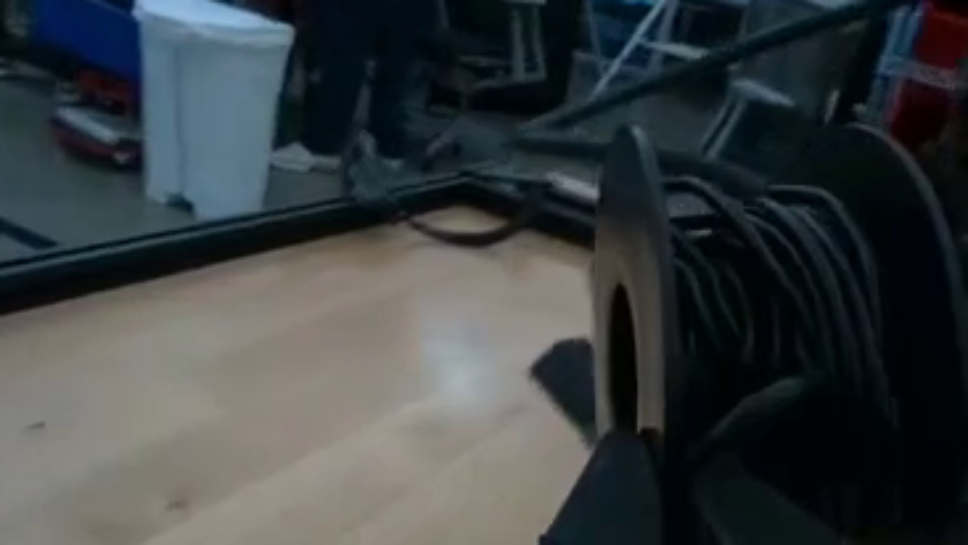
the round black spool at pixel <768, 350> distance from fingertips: 0.021 m
